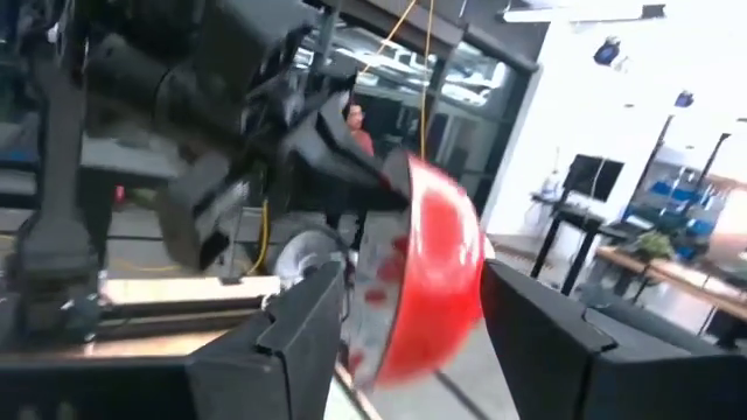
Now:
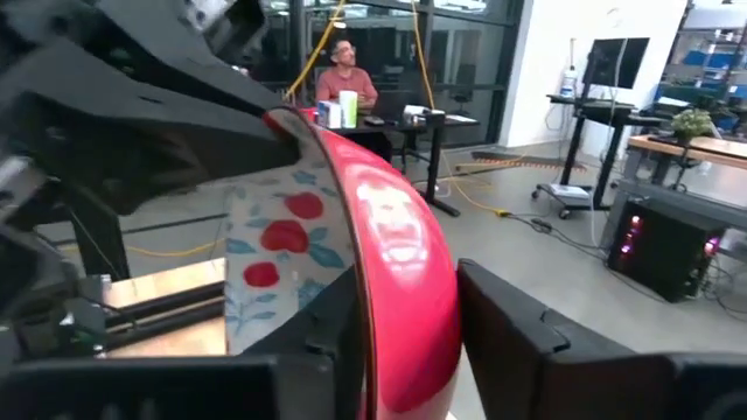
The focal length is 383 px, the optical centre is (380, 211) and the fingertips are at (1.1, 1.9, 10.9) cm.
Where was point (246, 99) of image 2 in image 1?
[368, 163]
